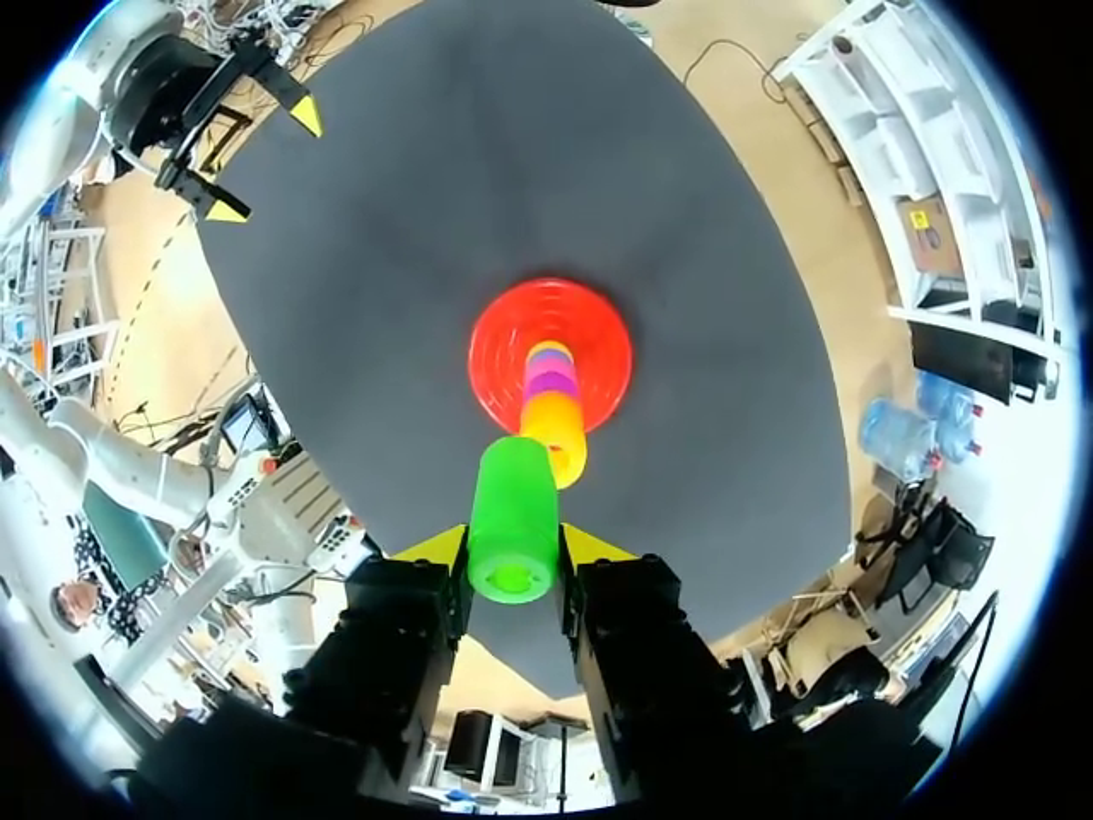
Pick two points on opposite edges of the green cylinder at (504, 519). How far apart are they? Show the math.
Real span ≈ 2.7 cm
Opposite edges: (472, 518), (559, 521)
Apparent span = sqrt((559 - 472)^2 + (521 - 518)^2) = 87 px
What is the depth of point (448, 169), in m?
0.34
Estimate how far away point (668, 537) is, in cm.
43.5
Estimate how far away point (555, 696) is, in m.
0.55
